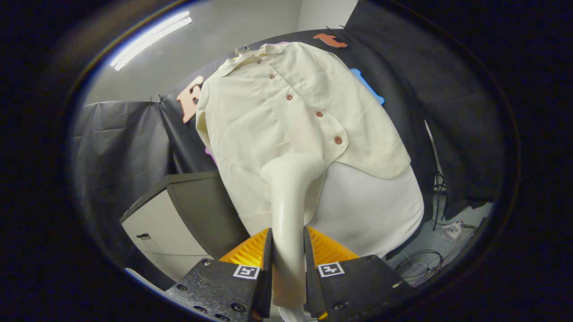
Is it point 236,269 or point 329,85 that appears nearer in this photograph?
point 236,269

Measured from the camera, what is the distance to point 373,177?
251mm

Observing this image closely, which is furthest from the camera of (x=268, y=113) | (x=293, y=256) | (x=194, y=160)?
(x=194, y=160)

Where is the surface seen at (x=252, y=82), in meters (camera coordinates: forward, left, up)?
(0.310, 0.096, 0.252)

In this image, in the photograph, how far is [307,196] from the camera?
0.26m

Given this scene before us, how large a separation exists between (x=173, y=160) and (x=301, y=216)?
858 millimetres

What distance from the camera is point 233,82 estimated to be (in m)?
0.32

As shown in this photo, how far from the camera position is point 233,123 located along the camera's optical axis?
0.995 ft

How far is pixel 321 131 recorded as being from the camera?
0.902ft

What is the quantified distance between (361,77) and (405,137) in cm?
43.6

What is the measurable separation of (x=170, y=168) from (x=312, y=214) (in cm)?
79.5

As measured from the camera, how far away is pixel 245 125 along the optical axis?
29.8 centimetres

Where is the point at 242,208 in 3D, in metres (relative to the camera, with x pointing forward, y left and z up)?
(0.283, 0.097, -0.098)

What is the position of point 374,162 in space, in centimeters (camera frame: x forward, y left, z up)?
(25.2, -16.3, 1.0)

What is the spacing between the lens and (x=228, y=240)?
0.713 feet

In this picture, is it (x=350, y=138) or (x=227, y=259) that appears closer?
(x=227, y=259)

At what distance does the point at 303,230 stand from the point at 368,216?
18.5 cm

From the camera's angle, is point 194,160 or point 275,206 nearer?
point 275,206

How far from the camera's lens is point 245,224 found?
0.921 ft

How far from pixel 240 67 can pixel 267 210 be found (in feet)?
1.48

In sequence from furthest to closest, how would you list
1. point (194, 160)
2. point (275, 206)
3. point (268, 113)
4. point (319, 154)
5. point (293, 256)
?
point (194, 160), point (268, 113), point (319, 154), point (275, 206), point (293, 256)

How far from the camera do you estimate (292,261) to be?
3.87 inches

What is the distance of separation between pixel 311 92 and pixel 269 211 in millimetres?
304
